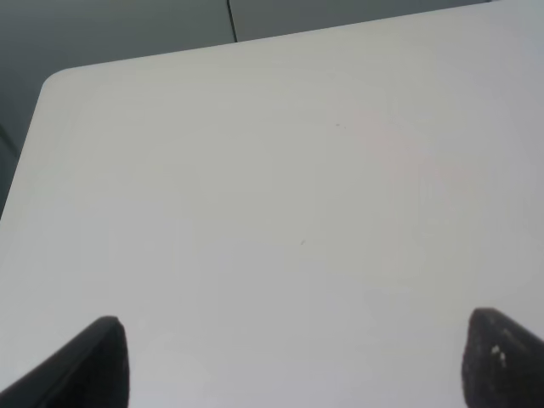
(1) If you measured from the camera, would the surface at (78, 151) or the surface at (213, 306) be closer?
Solution: surface at (213, 306)
(2) Looking at this photo, is the surface at (348, 97) farther from the camera than the surface at (116, 392)? Write 1 for yes and 0 for no.
Solution: 1
(3) quick q: the surface at (25, 354) under 20 centimeters from the cam? Write 1 for yes and 0 for no.
Solution: 0
